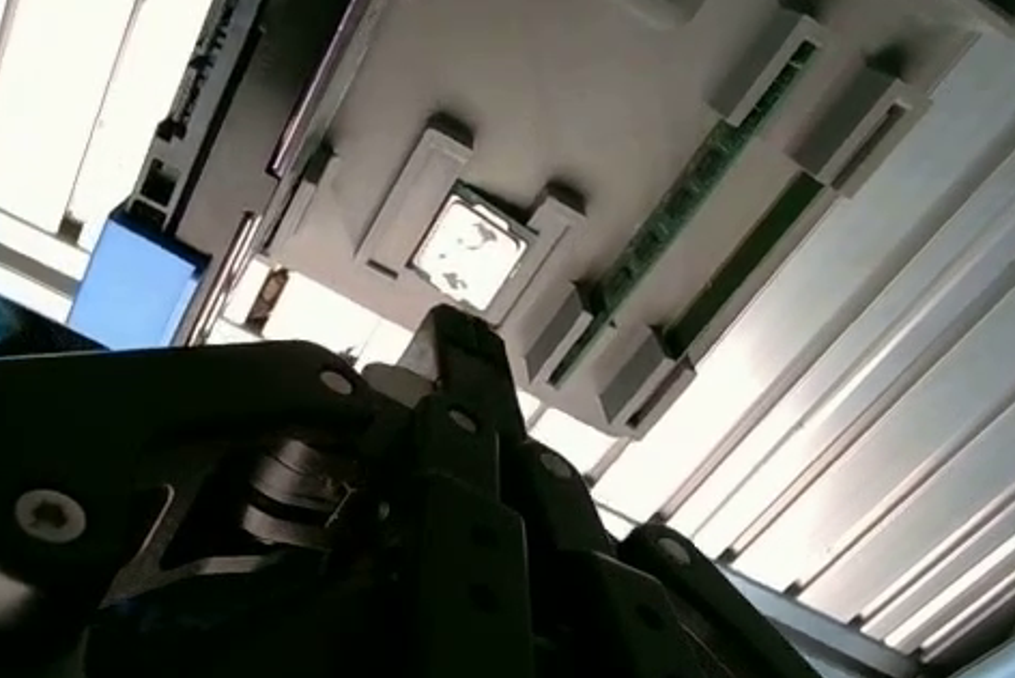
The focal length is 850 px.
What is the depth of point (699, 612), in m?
0.114
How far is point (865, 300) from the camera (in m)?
0.324
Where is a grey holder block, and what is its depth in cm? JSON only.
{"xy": [880, 108], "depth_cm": 26.3}
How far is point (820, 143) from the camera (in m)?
0.279
